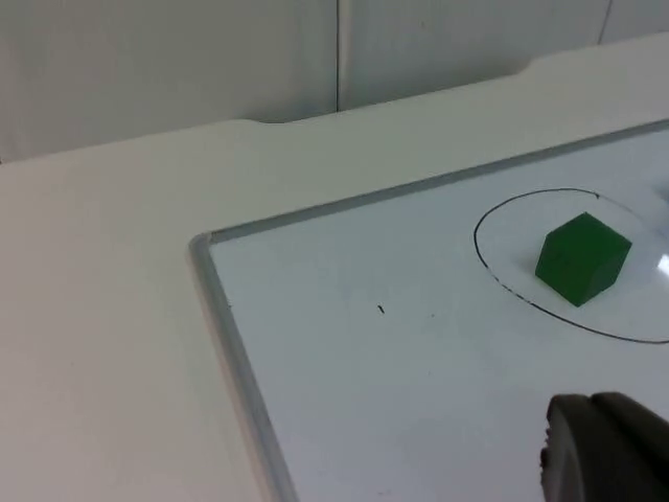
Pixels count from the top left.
Input: Between the surface at <528, 473> and the surface at <362, 251>, how much farther out is the latter?
Output: Approx. 162 mm.
Input: For this image, determine the depth of the green cube at <581, 257>.
Output: Approx. 528 mm.
Input: What depth would a depth sensor at the camera report for the surface at <530, 483>?
Output: Approx. 435 mm.
